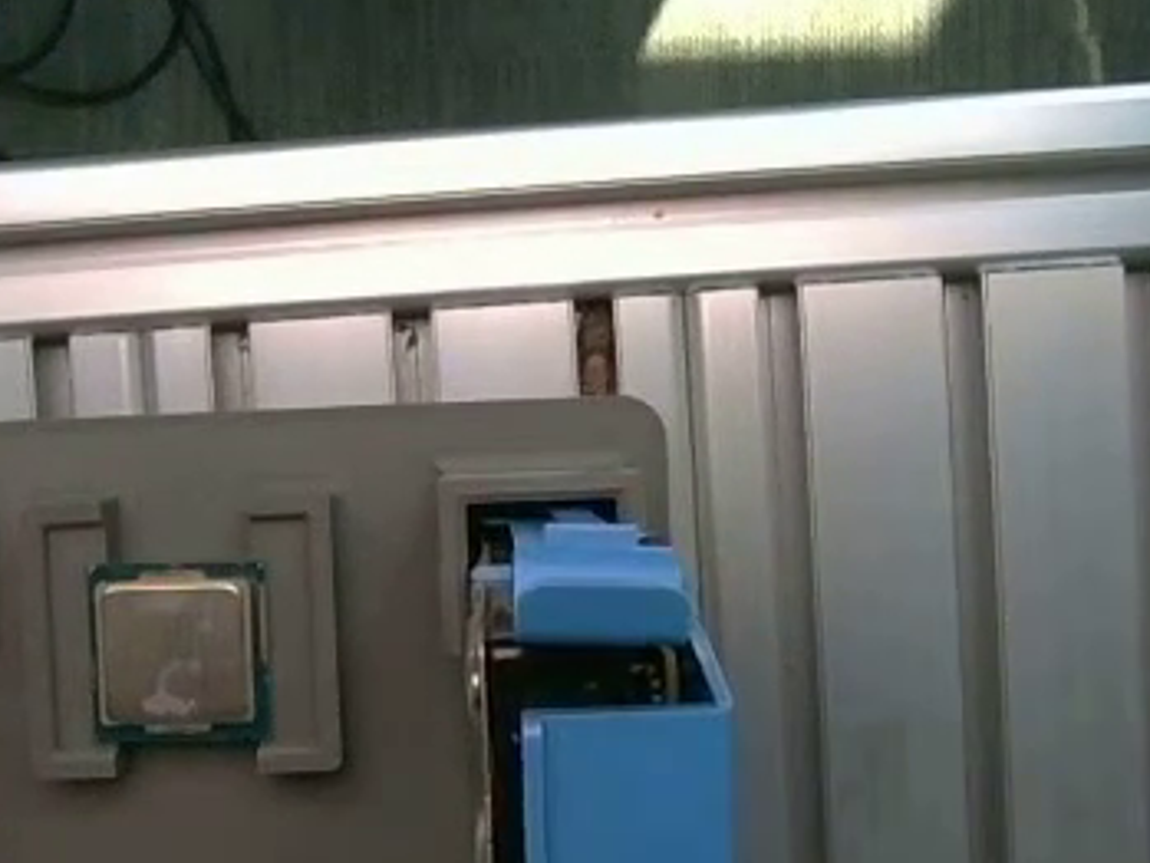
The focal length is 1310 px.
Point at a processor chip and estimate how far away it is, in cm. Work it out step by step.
Pixel: (176, 630)
Edges: (179, 568), (179, 739)
Size in pixels = 739 - 568 = 171 px
Physical size ~ 3.6 cm
Depth = focal length * physical size / size in pixels = 1310 * 3.6 / 171 = 27.6 cm
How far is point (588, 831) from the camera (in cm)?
12.8
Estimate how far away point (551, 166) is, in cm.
28.2
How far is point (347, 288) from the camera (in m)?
0.285
